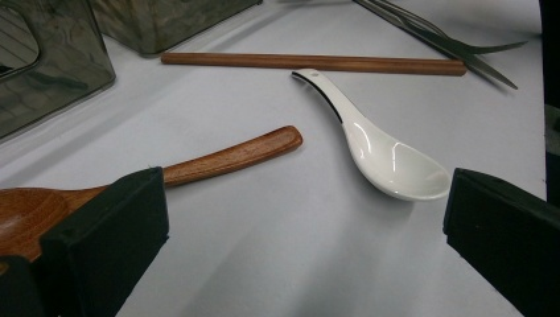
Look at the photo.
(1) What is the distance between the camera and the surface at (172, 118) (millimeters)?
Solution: 174 millimeters, roughly.
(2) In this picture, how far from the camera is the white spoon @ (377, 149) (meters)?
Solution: About 0.160 meters.
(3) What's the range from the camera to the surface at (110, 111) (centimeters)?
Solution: Estimated at 17.1 centimeters.
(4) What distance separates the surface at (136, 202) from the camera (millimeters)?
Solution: It's 71 millimeters away.
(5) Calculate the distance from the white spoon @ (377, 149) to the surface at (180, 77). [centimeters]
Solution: About 14.0 centimeters.
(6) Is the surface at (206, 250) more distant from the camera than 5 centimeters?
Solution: Yes
